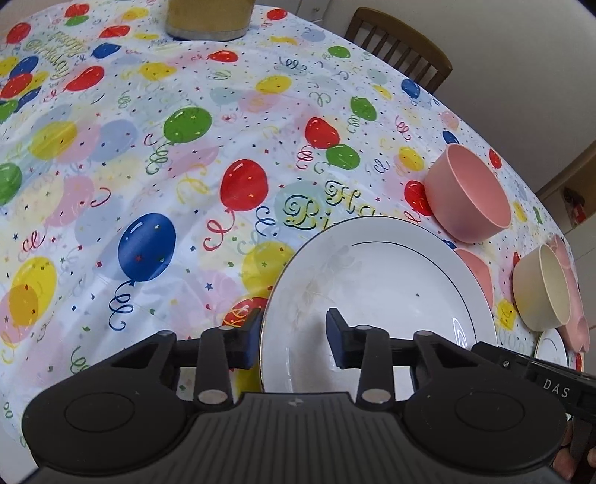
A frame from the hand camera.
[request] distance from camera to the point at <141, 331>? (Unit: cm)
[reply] The point at <141, 331> sits about 14.8 centimeters away.
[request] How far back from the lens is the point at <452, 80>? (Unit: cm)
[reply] I'd estimate 84.9 centimeters.
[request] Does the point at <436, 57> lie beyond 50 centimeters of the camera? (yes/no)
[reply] yes
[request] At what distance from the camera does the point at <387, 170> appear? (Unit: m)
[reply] Somewhere near 0.281 meters.
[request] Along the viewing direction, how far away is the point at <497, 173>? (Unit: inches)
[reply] 16.0 inches or so.
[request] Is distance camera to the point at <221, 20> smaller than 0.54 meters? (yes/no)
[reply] yes
